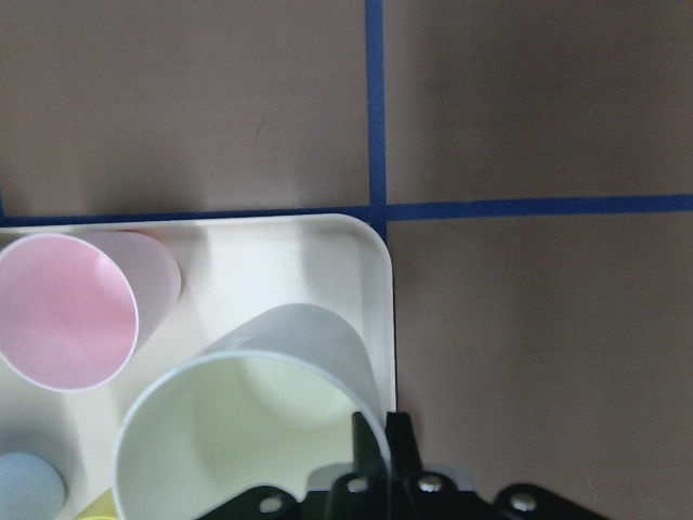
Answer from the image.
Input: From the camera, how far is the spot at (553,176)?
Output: 31.3 cm
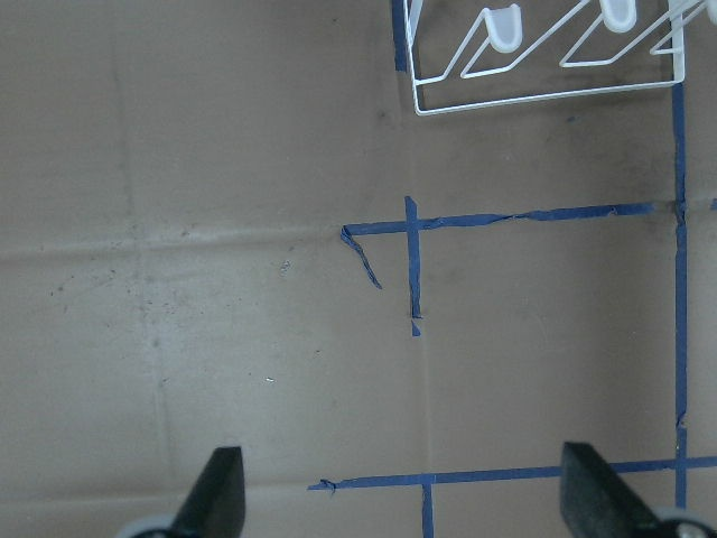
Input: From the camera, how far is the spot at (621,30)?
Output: 29.7 cm
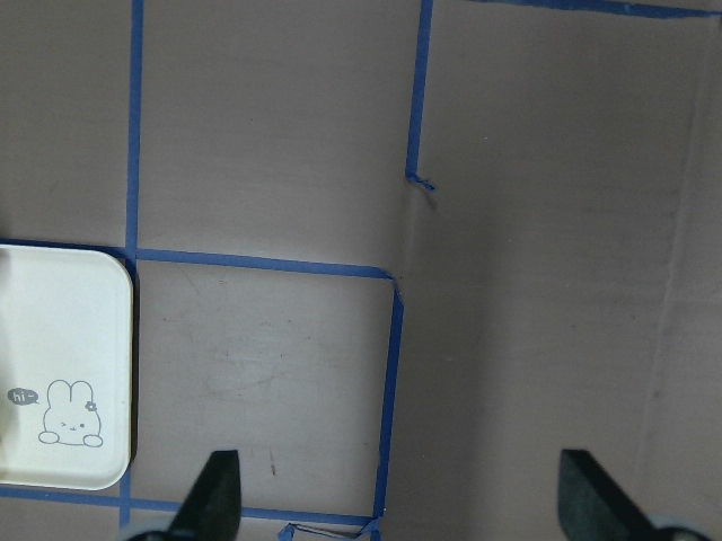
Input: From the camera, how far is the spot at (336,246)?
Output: 46.2 cm
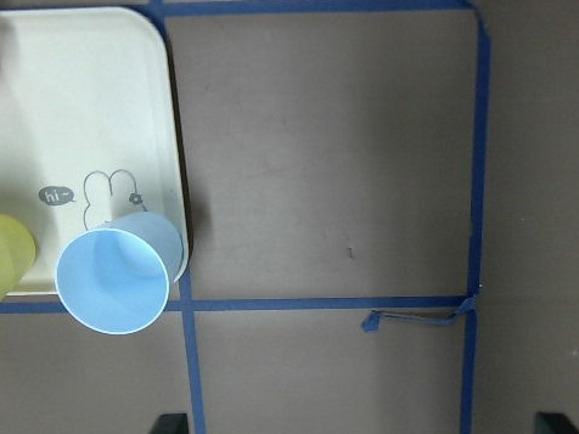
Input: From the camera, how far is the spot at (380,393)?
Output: 49.0 cm
